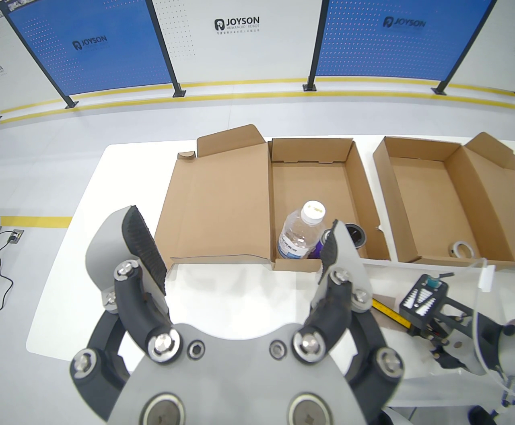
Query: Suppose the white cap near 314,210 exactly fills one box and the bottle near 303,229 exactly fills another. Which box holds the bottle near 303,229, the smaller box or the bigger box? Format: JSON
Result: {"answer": "the bigger box"}
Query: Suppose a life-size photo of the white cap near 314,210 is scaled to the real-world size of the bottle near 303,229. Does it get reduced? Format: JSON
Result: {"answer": "no"}
